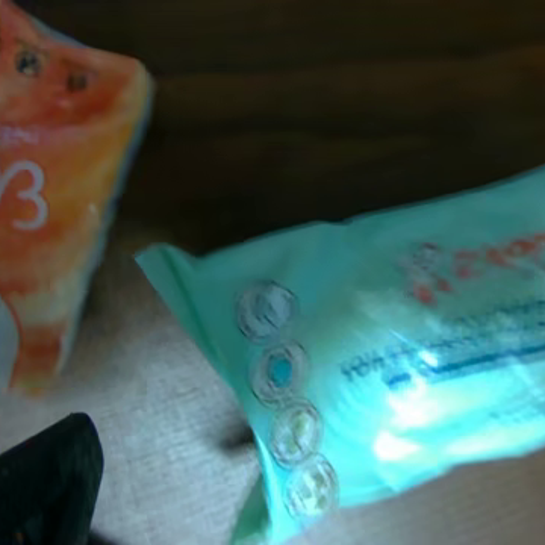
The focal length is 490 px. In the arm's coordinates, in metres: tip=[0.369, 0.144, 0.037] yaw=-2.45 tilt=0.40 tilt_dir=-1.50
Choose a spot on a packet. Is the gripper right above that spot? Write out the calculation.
Packet: at (403, 330)
Where the gripper would land: (314, 409)
Gap right in the picture ≈ 0.022 m
Gap up in the picture ≈ 0.017 m
Picture right, in the arm's axes = (cos(yaw), sin(yaw)) = (cos(-2.45), sin(-2.45)) = (-0.770, -0.638)
Picture up, in the arm's axes = (-sin(yaw), cos(yaw)) = (0.638, -0.770)
Move = gap right × picture right + gap up × picture up = 0.022 × (-0.770, -0.638) + 0.017 × (0.638, -0.770) = (-0.006, -0.027) m
Goal = tip + move = (0.369, 0.144) + (-0.006, -0.027) = (0.363, 0.117) m
Distance to move = √((-0.006)² + (-0.027)²) = 0.028 m
Lined up (within 0.02 m)? 0.028 ≥ 0.02, so no
